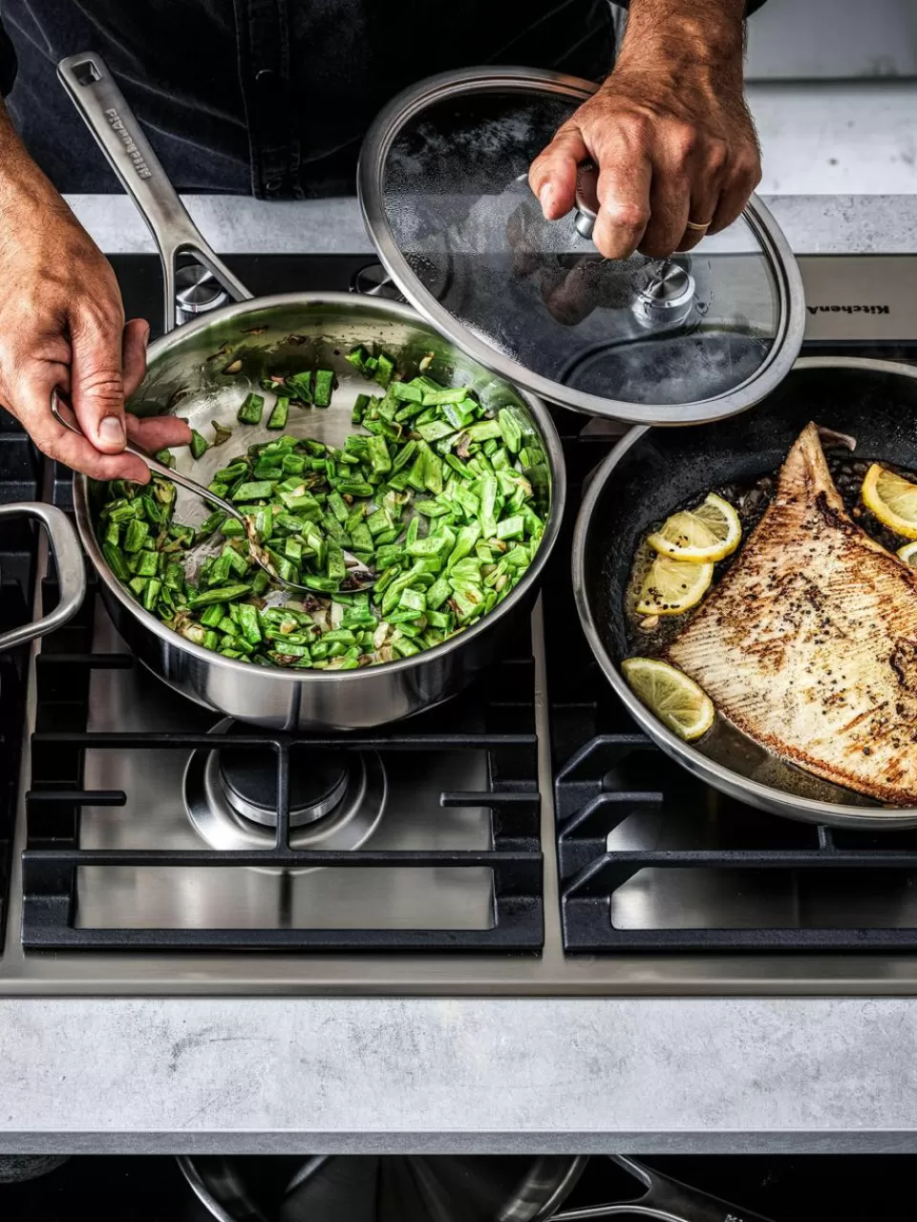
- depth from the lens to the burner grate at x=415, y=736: 34.4 inches
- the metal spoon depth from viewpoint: 36.9 inches
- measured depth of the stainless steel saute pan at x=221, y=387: 39.1 inches
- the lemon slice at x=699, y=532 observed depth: 39.0 inches
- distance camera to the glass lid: 34.8 inches
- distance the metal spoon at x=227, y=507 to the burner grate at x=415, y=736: 6.4 inches
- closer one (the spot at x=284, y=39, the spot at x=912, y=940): the spot at x=912, y=940
